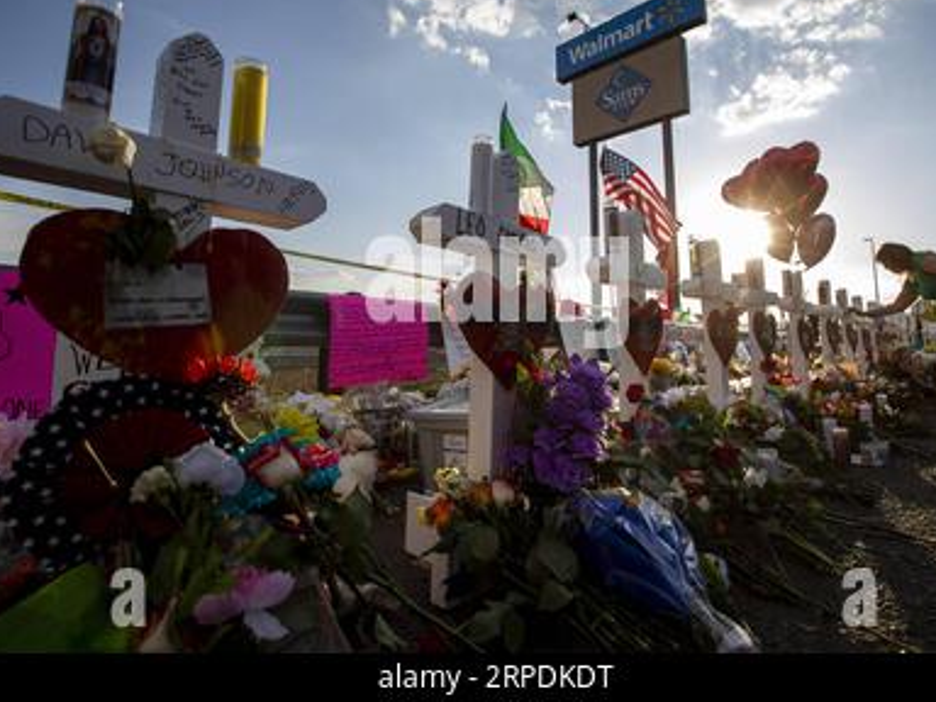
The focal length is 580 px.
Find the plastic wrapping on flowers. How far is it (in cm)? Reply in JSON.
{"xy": [652, 561], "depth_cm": 105.8}
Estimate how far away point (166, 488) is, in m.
0.751
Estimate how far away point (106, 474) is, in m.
0.812
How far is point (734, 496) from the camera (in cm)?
154.7
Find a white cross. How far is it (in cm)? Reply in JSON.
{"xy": [483, 386], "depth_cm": 126.5}
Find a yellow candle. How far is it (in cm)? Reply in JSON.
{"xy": [249, 110], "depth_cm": 119.7}
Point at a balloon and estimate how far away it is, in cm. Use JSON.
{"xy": [788, 174], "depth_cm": 292.9}
